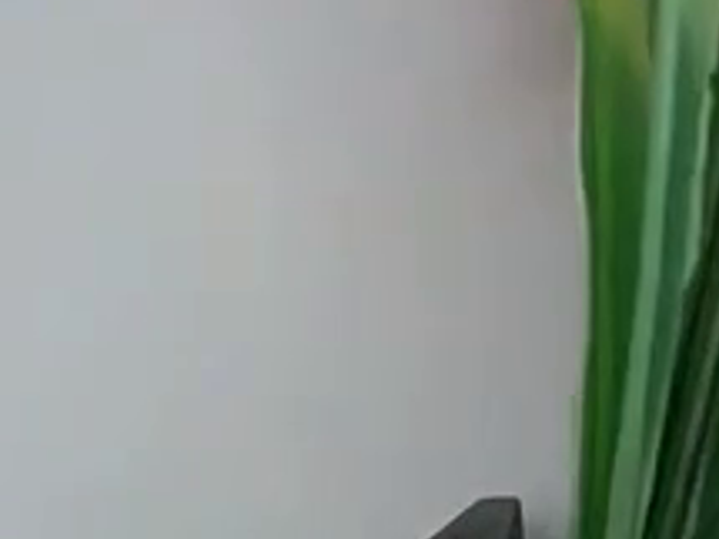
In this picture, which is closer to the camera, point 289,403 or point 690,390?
point 690,390

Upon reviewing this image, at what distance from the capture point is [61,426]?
0.421 feet

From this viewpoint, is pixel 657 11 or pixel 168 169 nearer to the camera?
pixel 657 11

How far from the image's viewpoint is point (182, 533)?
11.8 centimetres

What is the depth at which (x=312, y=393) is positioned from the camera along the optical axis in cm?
12.0

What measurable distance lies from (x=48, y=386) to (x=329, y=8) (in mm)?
56

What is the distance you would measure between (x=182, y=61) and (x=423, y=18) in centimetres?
3.1

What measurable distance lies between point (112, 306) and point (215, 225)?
15mm

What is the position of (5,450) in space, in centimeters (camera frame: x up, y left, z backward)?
(-2.1, 3.8, -13.0)

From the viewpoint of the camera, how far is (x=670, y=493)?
96 mm

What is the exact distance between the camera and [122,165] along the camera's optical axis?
14.0 centimetres

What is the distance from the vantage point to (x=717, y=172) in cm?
9.9

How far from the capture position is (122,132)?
14.2 cm

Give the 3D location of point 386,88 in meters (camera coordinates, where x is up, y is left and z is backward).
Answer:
(0.021, -0.004, -0.133)

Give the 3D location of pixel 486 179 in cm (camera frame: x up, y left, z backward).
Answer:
(1.0, -1.5, -12.4)

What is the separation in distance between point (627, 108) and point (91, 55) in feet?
0.254

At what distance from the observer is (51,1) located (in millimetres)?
154

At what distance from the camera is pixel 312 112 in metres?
0.135

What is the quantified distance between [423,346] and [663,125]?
0.121 feet

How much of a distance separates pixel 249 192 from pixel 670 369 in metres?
0.058
